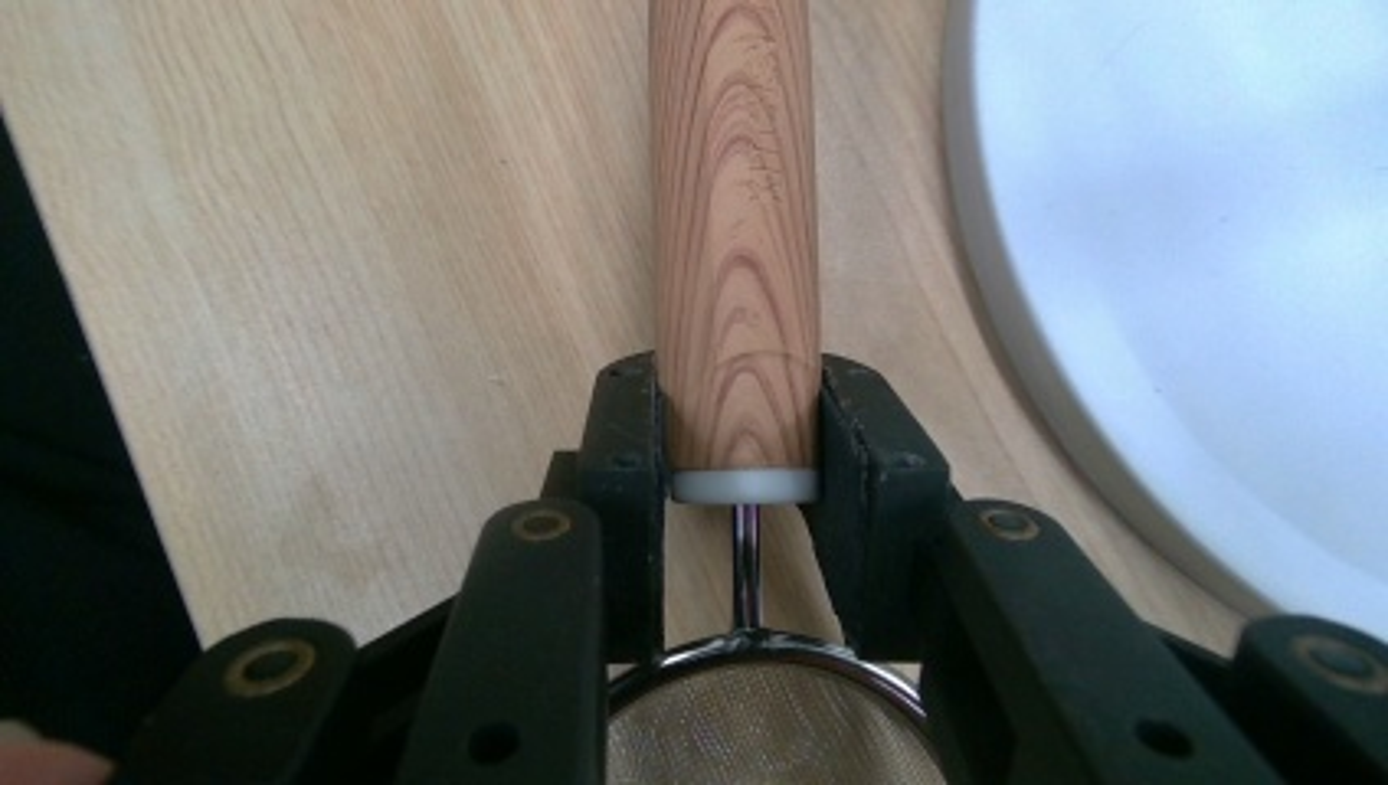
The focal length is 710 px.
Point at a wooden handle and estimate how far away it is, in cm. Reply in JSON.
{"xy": [731, 44], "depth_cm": 8.9}
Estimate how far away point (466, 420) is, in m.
0.121
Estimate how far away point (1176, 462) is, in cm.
10.8
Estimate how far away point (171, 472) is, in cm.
12.1
